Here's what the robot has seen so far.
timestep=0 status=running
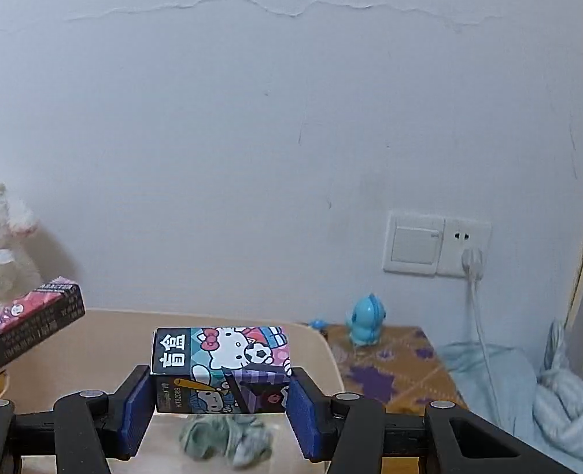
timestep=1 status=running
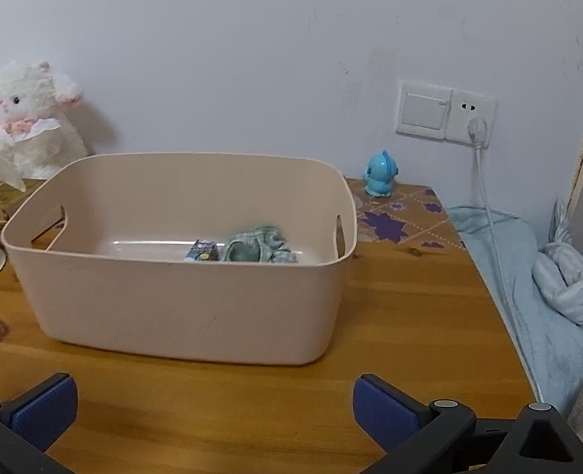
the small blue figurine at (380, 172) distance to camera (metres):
0.652
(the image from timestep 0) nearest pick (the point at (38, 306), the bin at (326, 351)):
point at (38, 306)
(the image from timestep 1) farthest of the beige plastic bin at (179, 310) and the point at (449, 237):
point at (449, 237)
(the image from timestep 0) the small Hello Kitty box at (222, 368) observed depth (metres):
0.131
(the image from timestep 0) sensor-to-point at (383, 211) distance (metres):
0.615
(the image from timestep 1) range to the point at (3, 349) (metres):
0.345
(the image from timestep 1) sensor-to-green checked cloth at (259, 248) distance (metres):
0.452
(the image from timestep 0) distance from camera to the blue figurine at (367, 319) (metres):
0.582
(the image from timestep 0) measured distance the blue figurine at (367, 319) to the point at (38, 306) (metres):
0.454
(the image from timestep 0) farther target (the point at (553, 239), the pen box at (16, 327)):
point at (553, 239)
